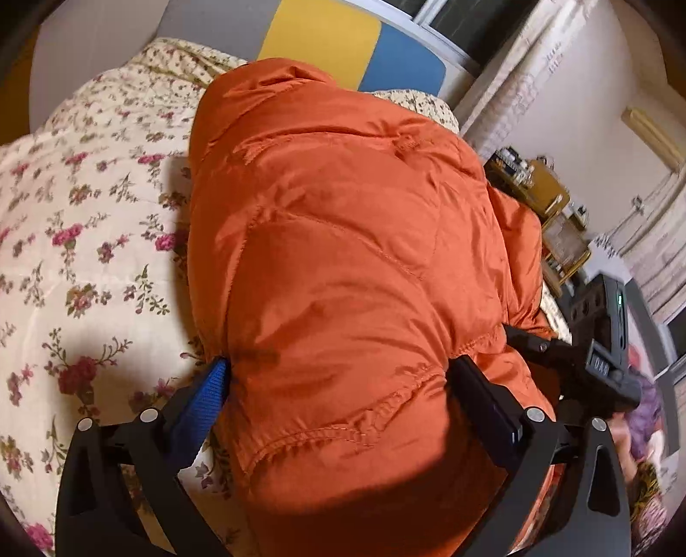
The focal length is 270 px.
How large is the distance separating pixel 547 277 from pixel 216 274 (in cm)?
193.4

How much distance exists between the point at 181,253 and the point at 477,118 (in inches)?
60.16

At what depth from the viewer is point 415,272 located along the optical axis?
0.10 metres

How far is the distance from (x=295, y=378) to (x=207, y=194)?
0.10 meters

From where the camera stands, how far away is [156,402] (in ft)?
0.33

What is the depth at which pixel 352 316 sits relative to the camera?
8.7 centimetres

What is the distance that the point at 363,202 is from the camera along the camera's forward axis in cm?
10.3

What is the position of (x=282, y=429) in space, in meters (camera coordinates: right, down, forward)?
(-0.020, 0.049, 0.076)

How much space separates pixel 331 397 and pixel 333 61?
99.6 cm

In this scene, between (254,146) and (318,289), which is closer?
(318,289)

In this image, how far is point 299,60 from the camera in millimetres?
649

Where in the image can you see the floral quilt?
(84, 235)

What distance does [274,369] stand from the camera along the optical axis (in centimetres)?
8.3

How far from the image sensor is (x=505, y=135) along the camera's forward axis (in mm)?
1175

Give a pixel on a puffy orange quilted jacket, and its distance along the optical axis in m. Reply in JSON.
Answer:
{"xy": [343, 212], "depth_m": 0.101}

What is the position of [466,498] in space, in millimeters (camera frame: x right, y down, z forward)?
(45, 78, 63)

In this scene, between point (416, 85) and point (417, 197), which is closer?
point (417, 197)

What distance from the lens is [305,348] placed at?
0.08 meters

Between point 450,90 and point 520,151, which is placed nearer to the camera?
point 450,90
